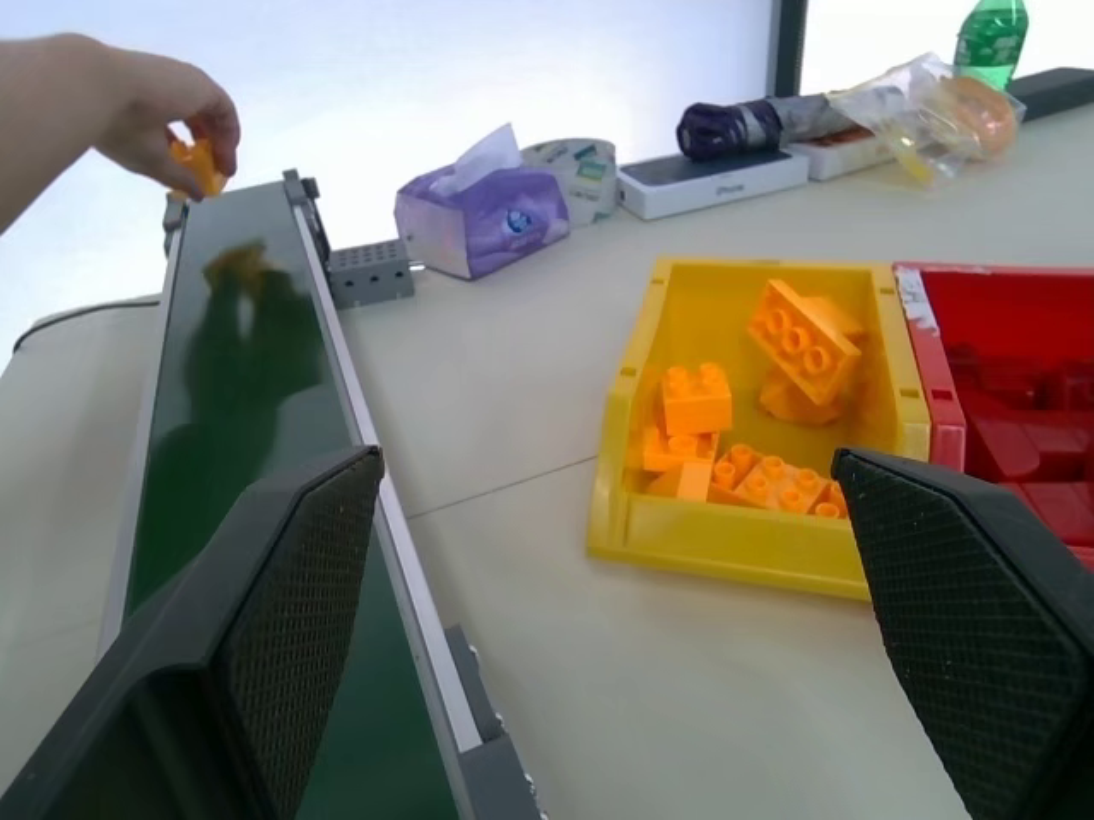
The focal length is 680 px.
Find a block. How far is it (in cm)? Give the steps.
Location: (696, 397)
Edge pixels: (664, 401), (730, 395)
Apparent span = sqrt((730 - 664)**2 + (401 - 395)**2) = 66 px
Real span ~ 3.1 cm
Depth = focal length * real span / apparent span = 680 * 3.1 / 66 = 31.9 cm
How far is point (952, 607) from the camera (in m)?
0.074
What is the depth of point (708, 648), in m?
0.257
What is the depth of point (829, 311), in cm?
33.6
